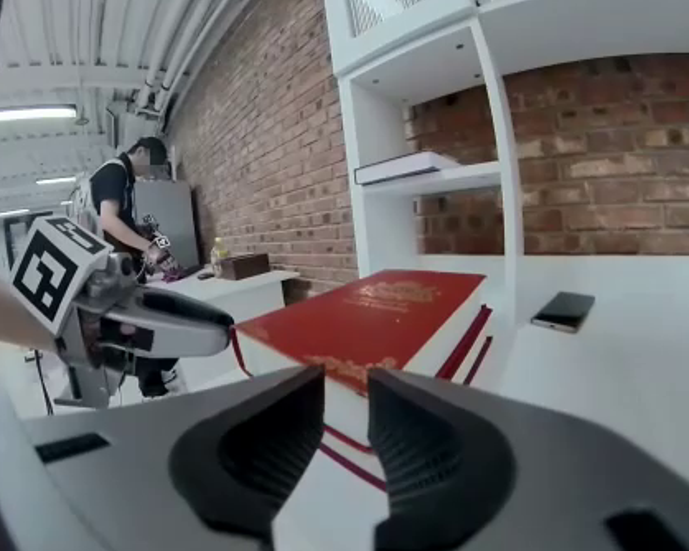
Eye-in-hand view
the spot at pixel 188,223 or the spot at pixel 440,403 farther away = spot at pixel 188,223
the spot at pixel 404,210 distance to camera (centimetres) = 58.7
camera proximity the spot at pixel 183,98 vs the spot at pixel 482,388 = spot at pixel 482,388
